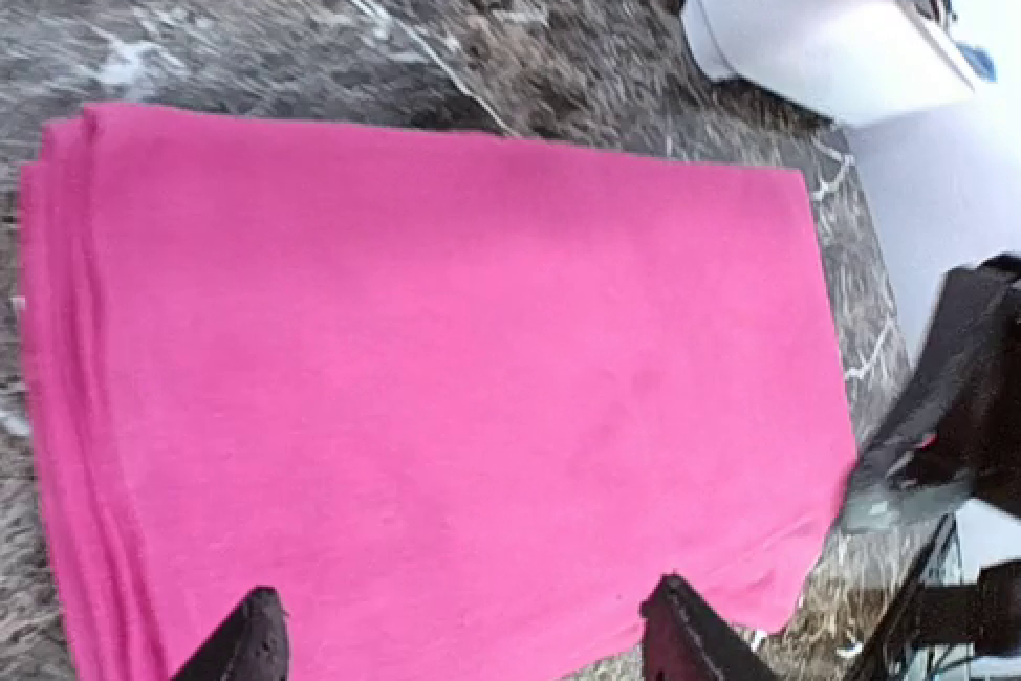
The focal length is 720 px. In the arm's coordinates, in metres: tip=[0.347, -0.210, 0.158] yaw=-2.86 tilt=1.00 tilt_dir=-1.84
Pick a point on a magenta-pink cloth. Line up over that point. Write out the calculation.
Magenta-pink cloth: at (443, 388)
Where the gripper would land: (198, 557)
Gap right in the picture ≈ 0.089 m
Gap up in the picture ≈ 0.060 m
Picture right, in the arm's axes = (cos(yaw), sin(yaw)) = (cos(-2.86), sin(-2.86)) = (-0.961, -0.278)
Picture up, in the arm's axes = (-sin(yaw), cos(yaw)) = (0.278, -0.961)
Move = gap right · picture right + gap up · picture up = 0.089 · (-0.961, -0.278) + 0.060 · (0.278, -0.961) = (-0.069, -0.082) m
Target = tip + move = (0.347, -0.210) + (-0.069, -0.082) = (0.278, -0.292) m
Distance to move = √((-0.069)² + (-0.082)²) = 0.107 m
Lined up before the move (within 0.02 m)? 0.107 ≥ 0.02, so no
